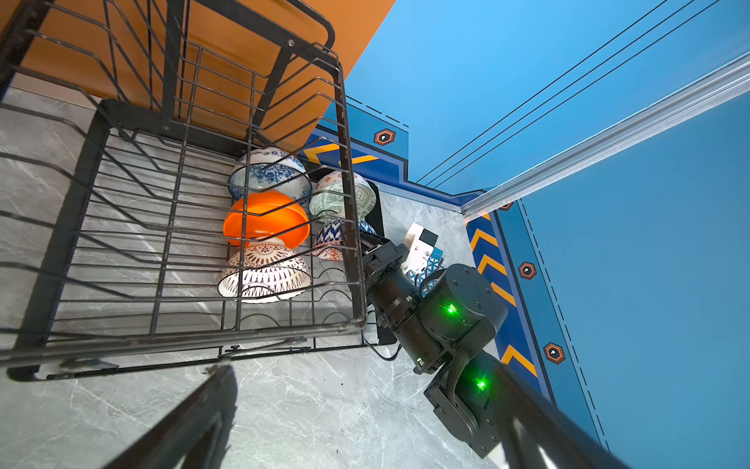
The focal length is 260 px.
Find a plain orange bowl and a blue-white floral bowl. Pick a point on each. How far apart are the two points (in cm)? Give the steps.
Plain orange bowl: pixel (261, 227), depth ≈ 35.6 cm
Blue-white floral bowl: pixel (272, 167), depth ≈ 35.8 cm
Offset in the image plane ≈ 7.8 cm
Depth offset = 35.8 − 35.6 = 0.2 cm
Total distance = √(offset in the image plane² + depth offset²) = √(7.8² + 0.2²) = 7.8 cm
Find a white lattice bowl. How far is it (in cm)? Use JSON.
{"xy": [282, 277], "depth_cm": 39.3}
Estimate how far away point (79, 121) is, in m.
0.34
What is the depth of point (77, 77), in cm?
35.0
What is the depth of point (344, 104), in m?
0.27
